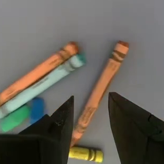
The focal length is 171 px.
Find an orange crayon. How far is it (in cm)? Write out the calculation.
Position in the image: (104, 82)
Opposite edges: (72, 145), (125, 41)
Size in pixels = √((125 - 72)² + (145 - 41)²) = 117 px
Real size ≈ 8.8 cm
Distance from the camera = focal length × real size / size in pixels = 171 × 8.8 / 117 = 12.9 cm
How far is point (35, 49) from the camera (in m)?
0.122
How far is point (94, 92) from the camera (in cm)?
12.4
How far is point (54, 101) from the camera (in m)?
0.132
